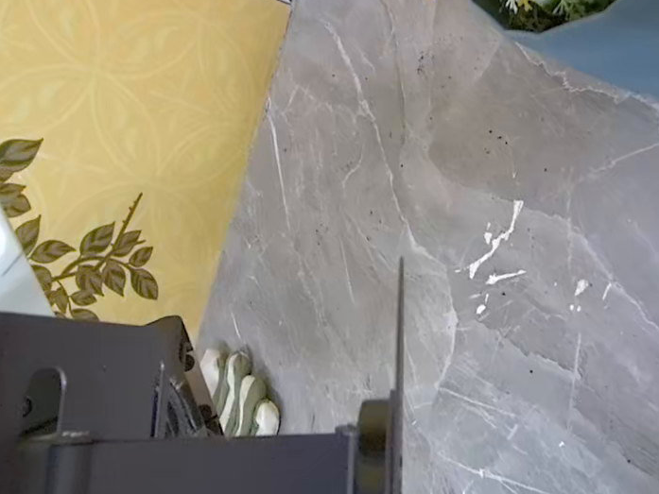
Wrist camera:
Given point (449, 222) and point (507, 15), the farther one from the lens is point (449, 222).
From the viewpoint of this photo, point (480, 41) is 46.7 cm away.
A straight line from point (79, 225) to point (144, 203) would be 7.0 cm long.
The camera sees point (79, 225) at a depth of 71.4 cm.
